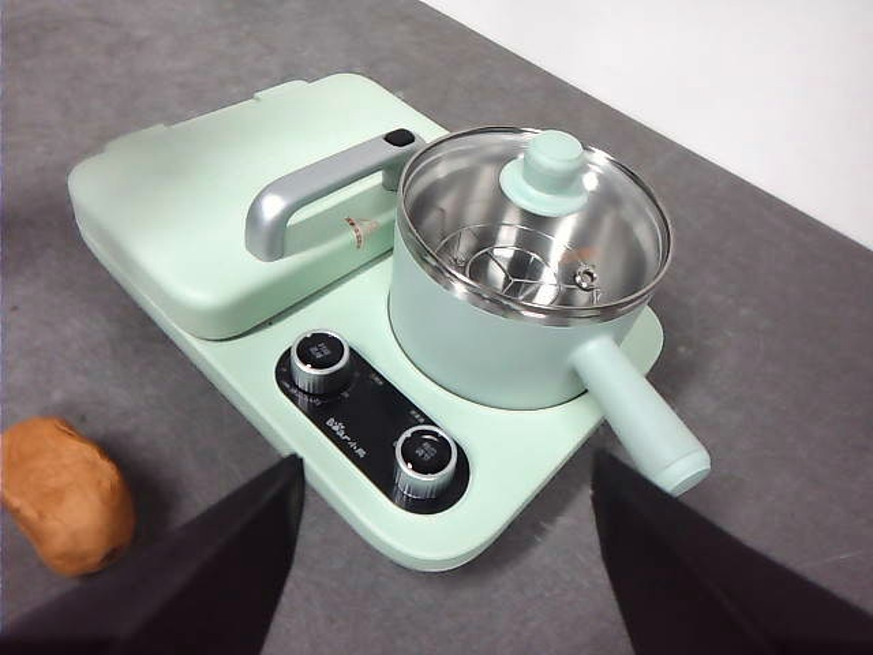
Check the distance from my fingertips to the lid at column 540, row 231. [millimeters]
279 millimeters
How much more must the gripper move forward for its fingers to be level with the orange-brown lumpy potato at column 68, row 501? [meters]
0.149 meters
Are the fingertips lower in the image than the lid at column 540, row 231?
yes
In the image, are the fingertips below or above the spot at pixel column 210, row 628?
above
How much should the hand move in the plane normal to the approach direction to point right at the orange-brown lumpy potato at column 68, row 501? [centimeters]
18.7 centimeters to the left, 11.9 centimeters down
